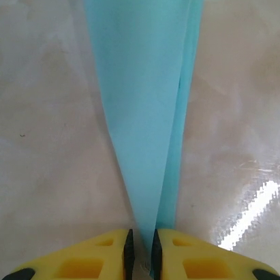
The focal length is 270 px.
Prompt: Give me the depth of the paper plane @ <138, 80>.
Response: 9.8 centimeters.

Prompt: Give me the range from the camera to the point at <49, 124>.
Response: 9.7 centimeters.

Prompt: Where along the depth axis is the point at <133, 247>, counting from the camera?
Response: 9.5 centimeters.

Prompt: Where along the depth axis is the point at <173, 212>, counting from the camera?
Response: 9.4 centimeters.

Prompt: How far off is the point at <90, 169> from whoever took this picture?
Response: 9.6 centimeters.

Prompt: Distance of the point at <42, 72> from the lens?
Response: 9.9 centimeters.

